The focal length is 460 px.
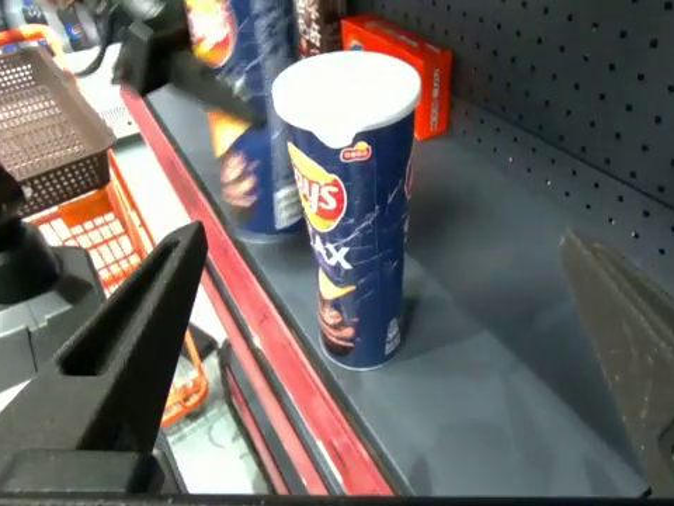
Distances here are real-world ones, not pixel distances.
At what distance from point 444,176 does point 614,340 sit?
41.2 cm

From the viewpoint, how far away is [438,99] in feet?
1.66

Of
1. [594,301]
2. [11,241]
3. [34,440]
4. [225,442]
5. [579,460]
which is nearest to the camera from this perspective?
[34,440]

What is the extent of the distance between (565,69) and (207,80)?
302 millimetres

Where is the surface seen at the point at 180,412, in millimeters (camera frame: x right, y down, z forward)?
(-395, 404, 1180)

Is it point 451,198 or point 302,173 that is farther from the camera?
point 451,198

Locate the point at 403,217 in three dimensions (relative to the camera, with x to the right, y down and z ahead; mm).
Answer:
(37, -20, 254)

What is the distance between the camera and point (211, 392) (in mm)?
1302

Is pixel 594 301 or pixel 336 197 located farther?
pixel 336 197

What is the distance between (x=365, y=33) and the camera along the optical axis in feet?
1.77

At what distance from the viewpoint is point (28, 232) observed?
1.703 feet

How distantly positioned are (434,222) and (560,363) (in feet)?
0.56

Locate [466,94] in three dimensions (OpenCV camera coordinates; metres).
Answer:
(0.144, -0.175, 0.506)

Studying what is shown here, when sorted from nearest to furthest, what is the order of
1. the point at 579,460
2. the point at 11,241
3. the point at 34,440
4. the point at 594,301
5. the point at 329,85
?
the point at 34,440, the point at 594,301, the point at 329,85, the point at 579,460, the point at 11,241

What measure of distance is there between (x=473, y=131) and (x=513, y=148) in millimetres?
56

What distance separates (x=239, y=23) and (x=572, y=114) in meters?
0.30

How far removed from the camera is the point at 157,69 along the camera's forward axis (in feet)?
1.03

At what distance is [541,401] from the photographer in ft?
0.99

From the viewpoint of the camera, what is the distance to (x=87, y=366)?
0.267 feet

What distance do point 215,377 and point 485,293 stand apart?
1.11m

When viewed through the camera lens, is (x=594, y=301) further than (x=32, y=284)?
No

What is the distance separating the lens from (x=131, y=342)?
0.270 feet

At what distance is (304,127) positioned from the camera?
19.9 cm
